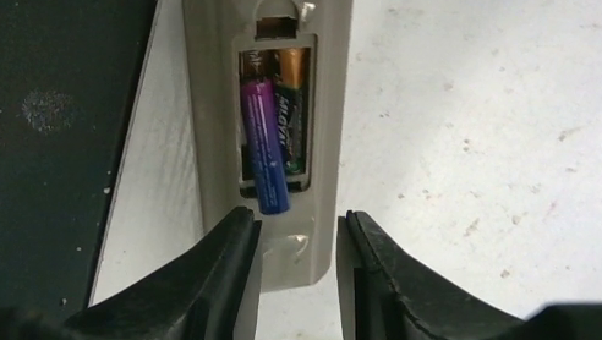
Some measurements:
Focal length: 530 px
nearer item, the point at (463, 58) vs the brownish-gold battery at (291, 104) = the brownish-gold battery at (291, 104)
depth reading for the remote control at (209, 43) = 14.6 centimeters
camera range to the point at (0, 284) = 20.1 centimeters
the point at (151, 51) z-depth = 16.4 centimeters
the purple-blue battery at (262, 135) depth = 16.3 centimeters
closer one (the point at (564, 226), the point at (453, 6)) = the point at (453, 6)
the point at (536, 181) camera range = 23.8 centimeters
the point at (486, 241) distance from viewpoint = 25.4 centimeters
